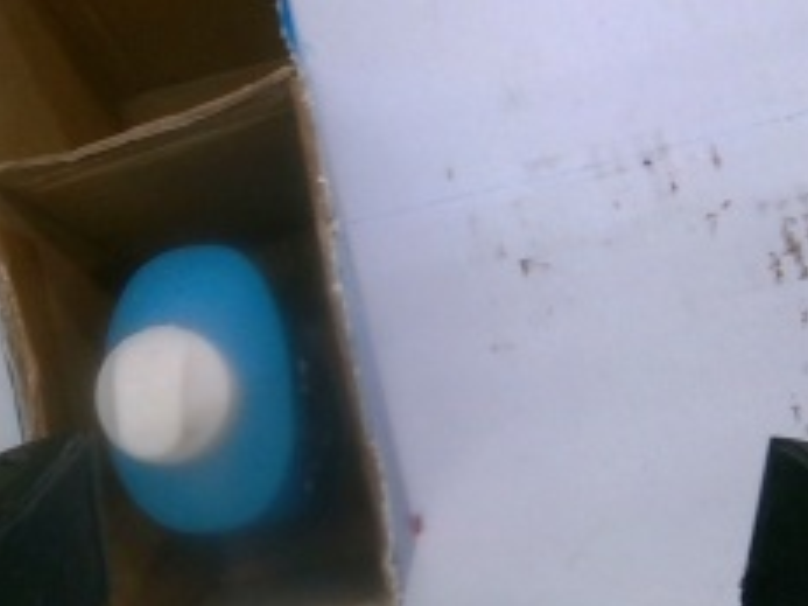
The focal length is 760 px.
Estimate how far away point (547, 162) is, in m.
0.369
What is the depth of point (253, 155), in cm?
25.2
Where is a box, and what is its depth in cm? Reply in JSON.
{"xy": [131, 99], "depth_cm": 37.5}
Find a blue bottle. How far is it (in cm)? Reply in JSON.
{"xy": [201, 387], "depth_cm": 18.0}
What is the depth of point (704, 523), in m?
0.359
